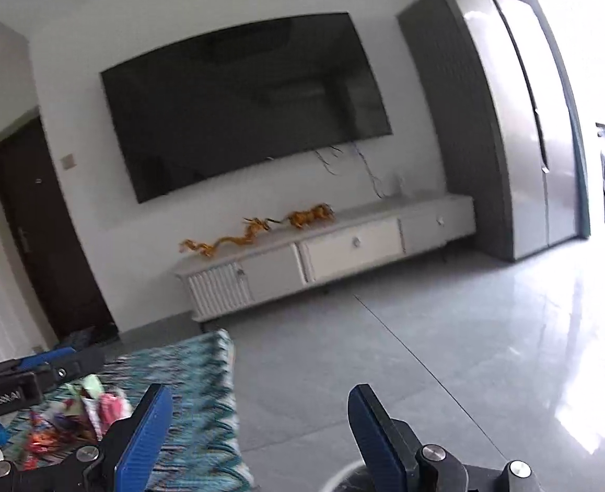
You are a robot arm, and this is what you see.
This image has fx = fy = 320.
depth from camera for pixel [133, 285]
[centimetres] about 178.7 centimetres
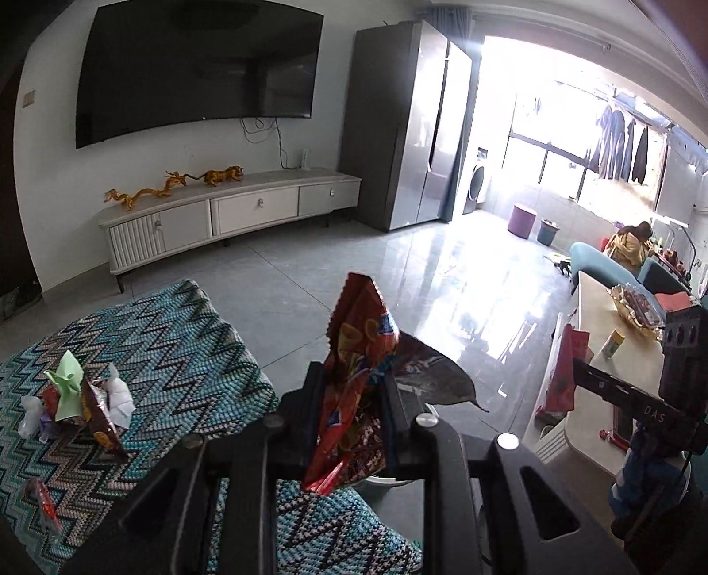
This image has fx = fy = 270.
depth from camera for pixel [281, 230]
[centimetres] about 187.6 centimetres
